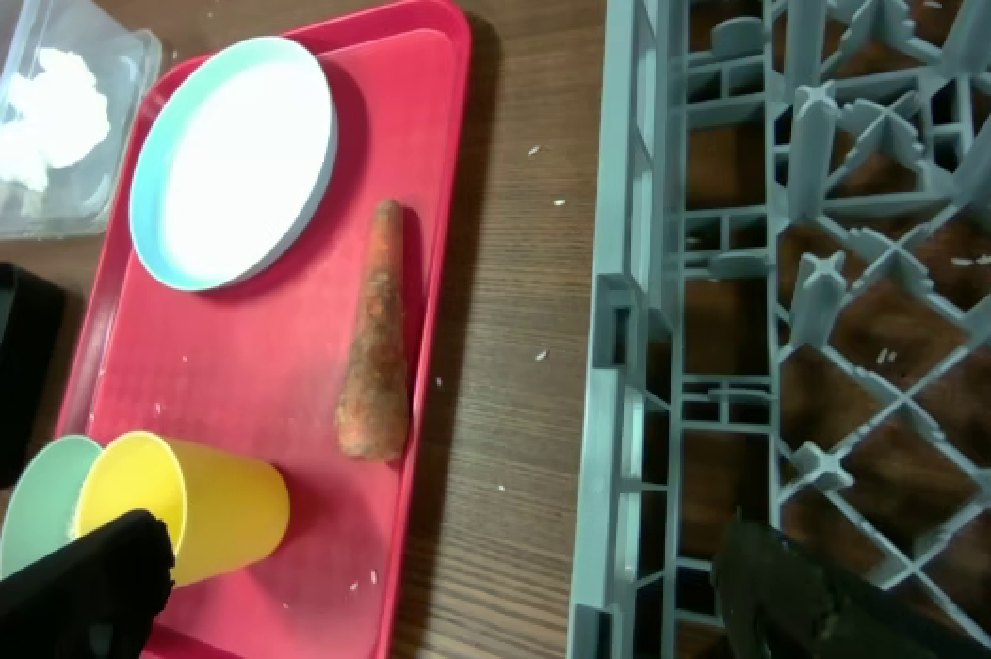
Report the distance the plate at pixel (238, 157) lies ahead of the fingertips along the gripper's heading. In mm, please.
Around 369 mm
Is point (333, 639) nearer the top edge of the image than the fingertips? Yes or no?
No
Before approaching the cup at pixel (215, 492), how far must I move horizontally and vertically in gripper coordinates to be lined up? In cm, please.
Left: 10.5 cm, down: 12.1 cm
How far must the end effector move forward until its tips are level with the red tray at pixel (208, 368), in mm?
Around 276 mm
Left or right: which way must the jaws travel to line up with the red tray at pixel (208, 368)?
Left
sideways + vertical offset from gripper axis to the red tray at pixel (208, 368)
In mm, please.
Left: 152 mm, down: 123 mm
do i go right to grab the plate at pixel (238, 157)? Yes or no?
No
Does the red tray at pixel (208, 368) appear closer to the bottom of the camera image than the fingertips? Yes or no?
No
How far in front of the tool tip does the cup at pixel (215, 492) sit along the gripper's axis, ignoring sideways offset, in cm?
Around 15.3 cm
